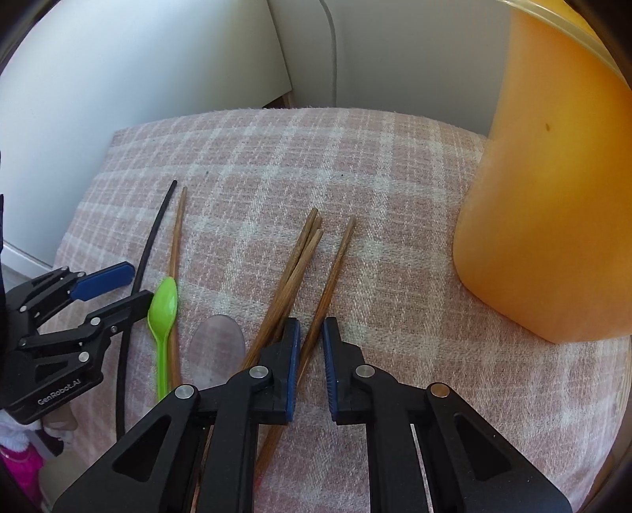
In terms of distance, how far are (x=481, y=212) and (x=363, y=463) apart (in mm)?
135

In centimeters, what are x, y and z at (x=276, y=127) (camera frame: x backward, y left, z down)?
(-18.7, 3.0, -11.7)

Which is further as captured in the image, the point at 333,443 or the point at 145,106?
the point at 145,106

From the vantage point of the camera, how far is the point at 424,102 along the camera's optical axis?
238 mm

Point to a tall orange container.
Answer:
(553,198)

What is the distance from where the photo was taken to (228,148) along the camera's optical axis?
187 mm

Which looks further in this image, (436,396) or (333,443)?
(333,443)

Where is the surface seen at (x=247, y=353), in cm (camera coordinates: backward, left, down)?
(-12.3, 3.4, 4.9)

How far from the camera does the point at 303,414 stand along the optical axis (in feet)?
0.357

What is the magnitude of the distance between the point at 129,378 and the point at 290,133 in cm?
23.2

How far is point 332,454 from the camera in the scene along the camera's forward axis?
0.098 m

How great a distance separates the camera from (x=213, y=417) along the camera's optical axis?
0.061 m

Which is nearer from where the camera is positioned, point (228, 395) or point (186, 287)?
point (228, 395)

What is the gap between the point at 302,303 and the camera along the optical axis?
0.428 feet

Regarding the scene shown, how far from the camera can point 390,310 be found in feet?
0.399

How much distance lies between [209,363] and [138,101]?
1.284 feet

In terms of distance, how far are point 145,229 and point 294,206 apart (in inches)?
5.18

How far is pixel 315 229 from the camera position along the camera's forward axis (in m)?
0.144
